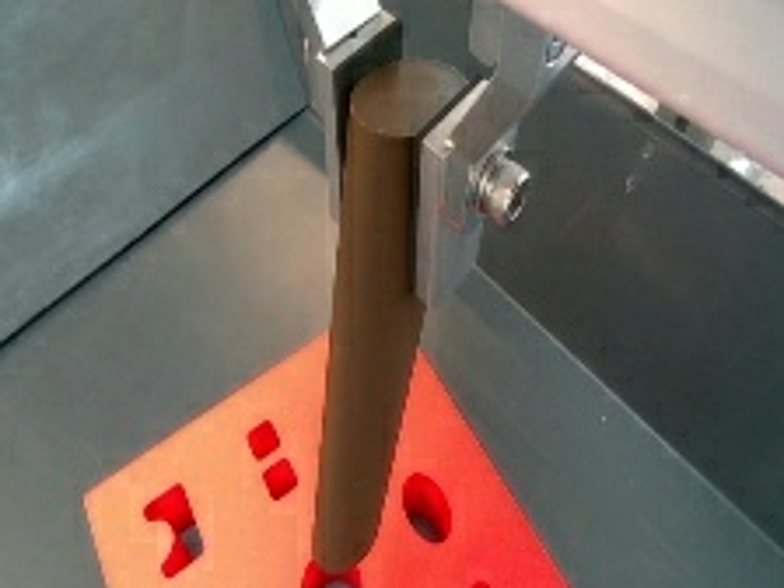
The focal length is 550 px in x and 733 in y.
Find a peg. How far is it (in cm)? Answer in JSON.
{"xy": [362, 320], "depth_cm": 14.9}
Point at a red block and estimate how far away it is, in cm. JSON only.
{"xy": [250, 582], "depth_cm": 31.8}
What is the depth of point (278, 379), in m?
0.377
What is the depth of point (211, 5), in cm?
49.6
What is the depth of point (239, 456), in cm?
35.2
